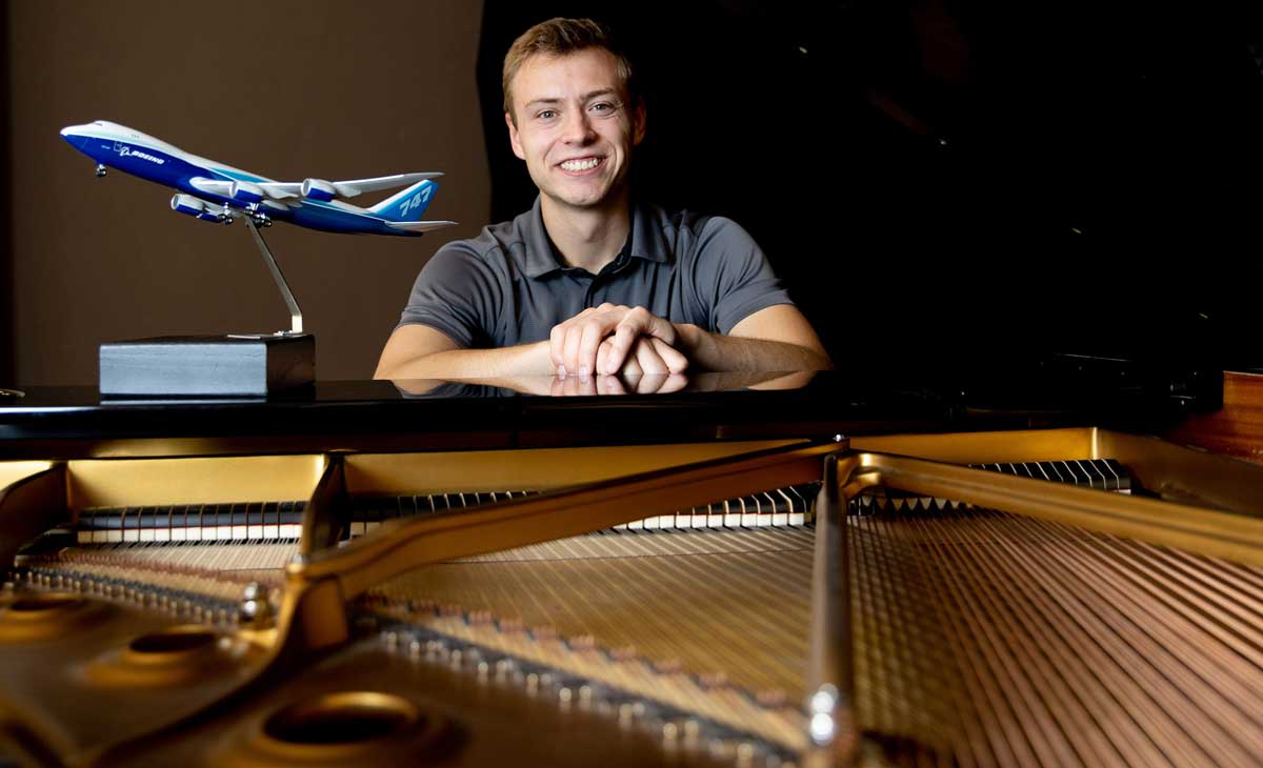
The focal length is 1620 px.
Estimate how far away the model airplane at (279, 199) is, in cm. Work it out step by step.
Endpoints: (59, 135), (435, 194)
Physical span ≈ 31.6 cm
Span in the image = √((435 − 59)² + (194 − 135)²) = 381 px
Distance from the camera = focal length × physical span / span in the image = 1620 × 31.6 / 381 = 134.4 cm
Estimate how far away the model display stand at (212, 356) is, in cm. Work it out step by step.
Endpoints: (98, 349), (315, 348)
Physical span ≈ 15.0 cm
Span in the image = √((315 − 98)² + (349 − 348)²) = 217 px
Distance from the camera = focal length × physical span / span in the image = 1620 × 15.0 / 217 = 112.0 cm
